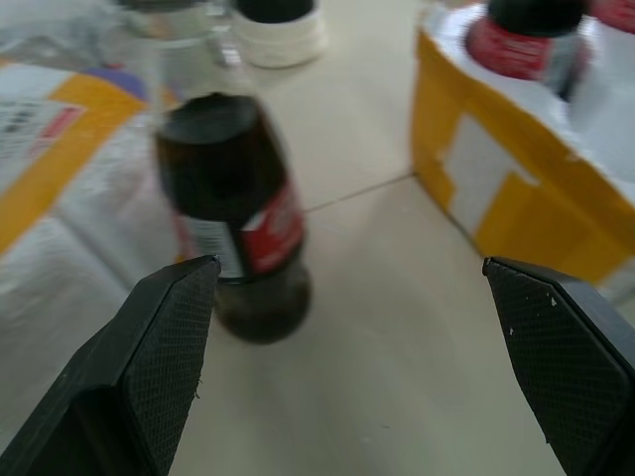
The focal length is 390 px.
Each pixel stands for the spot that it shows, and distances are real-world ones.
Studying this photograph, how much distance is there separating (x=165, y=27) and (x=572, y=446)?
13.3 centimetres

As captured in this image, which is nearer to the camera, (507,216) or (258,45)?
(507,216)

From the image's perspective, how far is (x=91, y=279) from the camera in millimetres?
170

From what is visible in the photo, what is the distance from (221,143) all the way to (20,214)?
0.10 m

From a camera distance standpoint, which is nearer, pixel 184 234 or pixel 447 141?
pixel 184 234

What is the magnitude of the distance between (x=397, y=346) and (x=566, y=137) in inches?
5.04

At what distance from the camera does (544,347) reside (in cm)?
7.5

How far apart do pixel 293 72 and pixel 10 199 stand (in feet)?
0.89

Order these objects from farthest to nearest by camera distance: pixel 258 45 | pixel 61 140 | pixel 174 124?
1. pixel 258 45
2. pixel 61 140
3. pixel 174 124

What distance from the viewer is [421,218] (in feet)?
0.86

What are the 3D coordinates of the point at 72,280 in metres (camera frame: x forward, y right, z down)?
(0.163, -0.103, 0.017)

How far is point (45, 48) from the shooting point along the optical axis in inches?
12.58

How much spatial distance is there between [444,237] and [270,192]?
5.80 inches

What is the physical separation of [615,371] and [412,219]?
20.8 centimetres

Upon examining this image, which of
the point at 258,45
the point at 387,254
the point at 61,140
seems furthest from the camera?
the point at 258,45

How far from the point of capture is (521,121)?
6.62 inches

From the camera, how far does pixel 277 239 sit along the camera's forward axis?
0.515ft

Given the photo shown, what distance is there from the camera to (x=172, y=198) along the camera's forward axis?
0.14 meters

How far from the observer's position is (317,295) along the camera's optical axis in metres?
0.23

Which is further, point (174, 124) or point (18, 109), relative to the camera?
point (18, 109)

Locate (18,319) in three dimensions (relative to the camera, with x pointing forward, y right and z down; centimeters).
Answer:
(14.7, -11.4, 3.0)

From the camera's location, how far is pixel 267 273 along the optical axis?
16.3cm

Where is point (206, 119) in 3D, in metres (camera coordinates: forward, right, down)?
(0.131, -0.037, -0.041)
